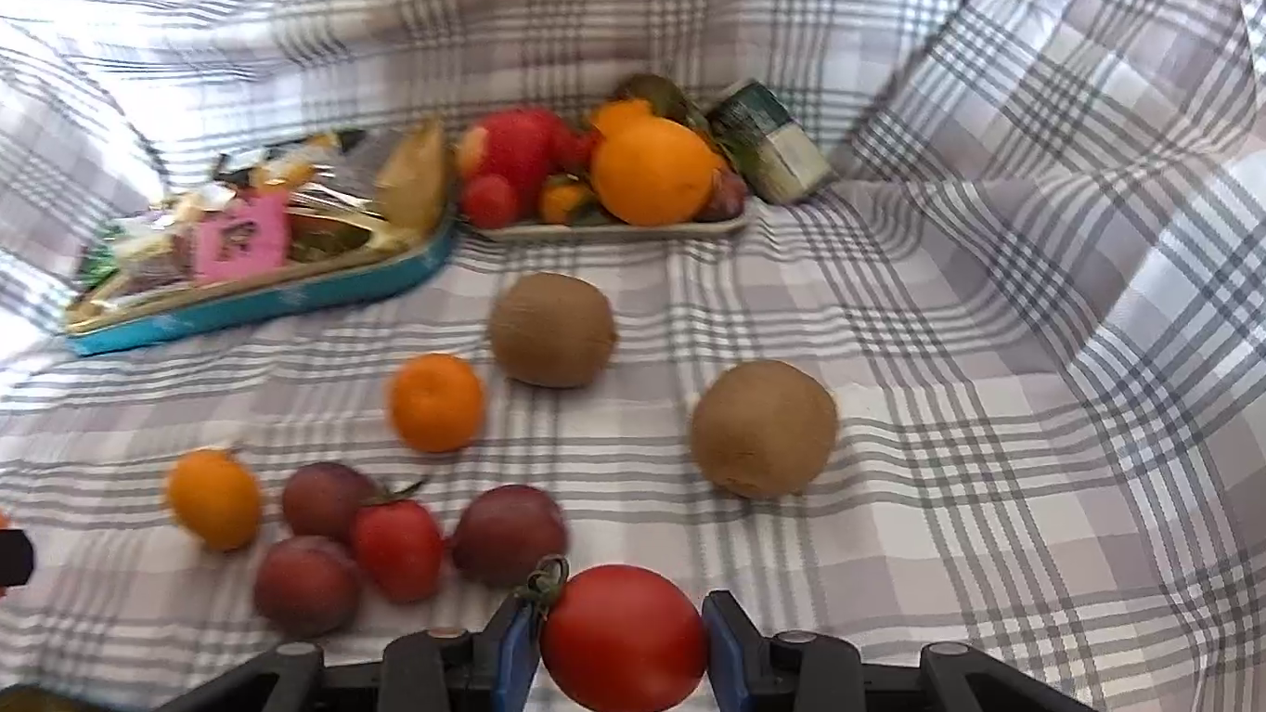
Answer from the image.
Input: how wide would u say the large orange near (652, 172) is
Report lengths in millimetres.
Output: 73
Input: The large orange near (652, 172) from the fruit plate near (689, 230), distance (millimetres)?
Output: 48
